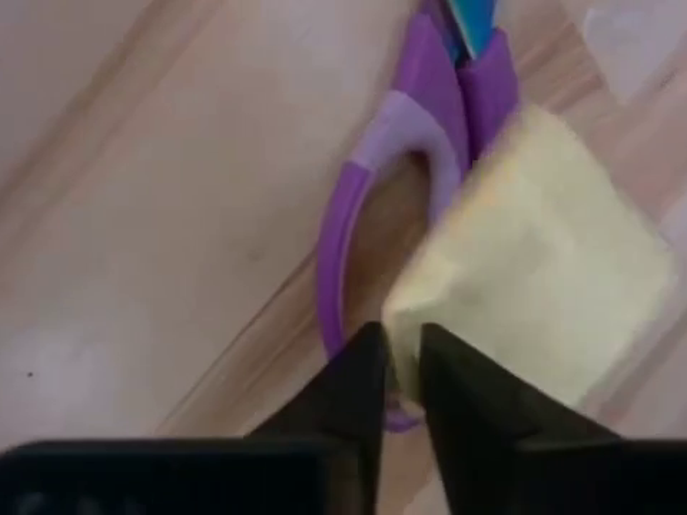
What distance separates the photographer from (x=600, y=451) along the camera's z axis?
0.126 feet

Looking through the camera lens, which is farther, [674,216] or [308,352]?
[674,216]

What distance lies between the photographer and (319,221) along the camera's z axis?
0.109 meters

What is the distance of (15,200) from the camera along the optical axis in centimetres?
8.8

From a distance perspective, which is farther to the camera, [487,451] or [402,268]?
[402,268]

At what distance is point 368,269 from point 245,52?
56 millimetres

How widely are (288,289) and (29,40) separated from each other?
6.8 centimetres

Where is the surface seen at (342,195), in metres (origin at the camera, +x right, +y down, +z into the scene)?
(0.000, -0.014, 0.104)

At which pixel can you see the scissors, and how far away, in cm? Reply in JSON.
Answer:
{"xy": [372, 186], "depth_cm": 10.8}

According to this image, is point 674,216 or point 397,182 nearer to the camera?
point 397,182

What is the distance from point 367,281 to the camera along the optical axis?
11.8 centimetres

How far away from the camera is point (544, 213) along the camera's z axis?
10.4cm

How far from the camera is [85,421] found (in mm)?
106

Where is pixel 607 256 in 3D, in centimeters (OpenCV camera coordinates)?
(6.6, 0.0, 11.2)

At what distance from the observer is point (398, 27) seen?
10.0cm

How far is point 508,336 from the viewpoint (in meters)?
0.107

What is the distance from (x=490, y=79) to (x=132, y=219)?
8.2cm

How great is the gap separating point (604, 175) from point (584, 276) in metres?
0.025
